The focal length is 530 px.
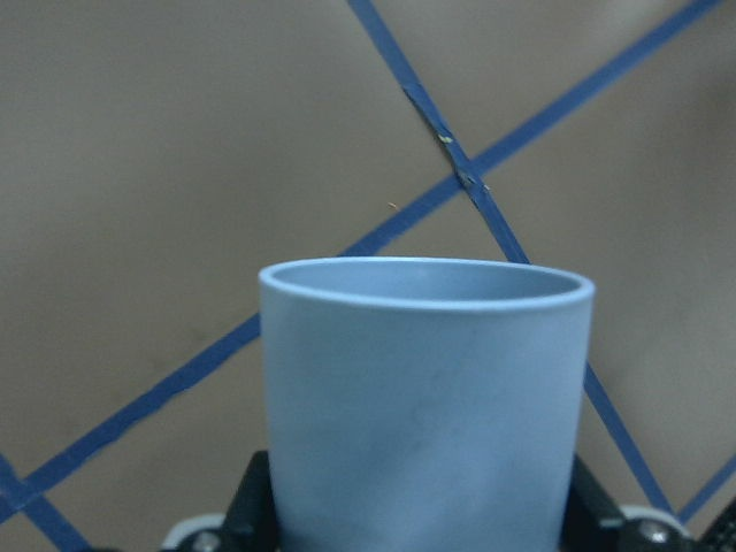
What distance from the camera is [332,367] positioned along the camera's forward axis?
0.372ft

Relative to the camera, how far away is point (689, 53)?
30.5 centimetres

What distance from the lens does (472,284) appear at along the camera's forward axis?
17.4cm

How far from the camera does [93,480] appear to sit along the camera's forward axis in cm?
21.7

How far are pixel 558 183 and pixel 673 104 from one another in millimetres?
91

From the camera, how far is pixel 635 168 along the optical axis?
297 mm

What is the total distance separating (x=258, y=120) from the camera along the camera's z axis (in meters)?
0.23

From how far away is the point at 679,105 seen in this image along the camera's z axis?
30.4 centimetres

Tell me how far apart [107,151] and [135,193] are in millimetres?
19

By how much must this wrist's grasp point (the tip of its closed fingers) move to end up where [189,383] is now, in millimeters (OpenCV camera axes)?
(-89, -13, 67)

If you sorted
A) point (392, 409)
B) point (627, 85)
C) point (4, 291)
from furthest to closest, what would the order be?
1. point (627, 85)
2. point (4, 291)
3. point (392, 409)

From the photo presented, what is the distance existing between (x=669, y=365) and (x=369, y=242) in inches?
7.77

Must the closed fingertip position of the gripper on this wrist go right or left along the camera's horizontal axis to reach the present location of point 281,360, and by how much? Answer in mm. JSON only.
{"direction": "left", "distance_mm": 33}

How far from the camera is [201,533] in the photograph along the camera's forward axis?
0.351 feet

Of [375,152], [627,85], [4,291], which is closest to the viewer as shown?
[4,291]

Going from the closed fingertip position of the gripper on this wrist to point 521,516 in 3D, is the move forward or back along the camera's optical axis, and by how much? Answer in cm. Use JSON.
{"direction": "back", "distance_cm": 3.9}

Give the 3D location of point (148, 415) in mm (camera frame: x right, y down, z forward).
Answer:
(-92, 58, 223)

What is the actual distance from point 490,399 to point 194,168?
0.535ft

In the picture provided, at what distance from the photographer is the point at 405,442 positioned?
0.12m

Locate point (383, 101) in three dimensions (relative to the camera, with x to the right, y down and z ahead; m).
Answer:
(0.007, -0.082, 0.249)

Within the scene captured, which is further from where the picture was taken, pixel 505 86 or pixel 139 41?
pixel 505 86

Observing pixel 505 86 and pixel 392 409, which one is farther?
pixel 505 86

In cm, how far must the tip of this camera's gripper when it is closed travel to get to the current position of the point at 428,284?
5.8

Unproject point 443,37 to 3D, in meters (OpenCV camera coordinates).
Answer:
(0.035, -0.116, 0.256)

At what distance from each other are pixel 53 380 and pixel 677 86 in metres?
0.35

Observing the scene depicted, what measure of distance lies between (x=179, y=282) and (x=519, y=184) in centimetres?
17.1

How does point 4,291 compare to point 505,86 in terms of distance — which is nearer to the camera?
point 4,291
